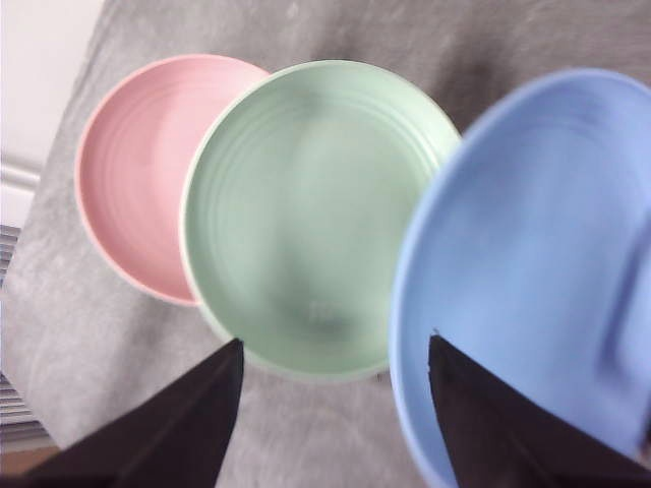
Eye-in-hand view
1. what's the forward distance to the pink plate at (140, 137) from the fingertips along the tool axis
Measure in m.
I'd say 0.282 meters.
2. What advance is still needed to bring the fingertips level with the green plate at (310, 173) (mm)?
211 millimeters or so.
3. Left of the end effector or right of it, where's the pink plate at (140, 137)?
Left, judging by the image.
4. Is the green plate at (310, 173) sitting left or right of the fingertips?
Left!
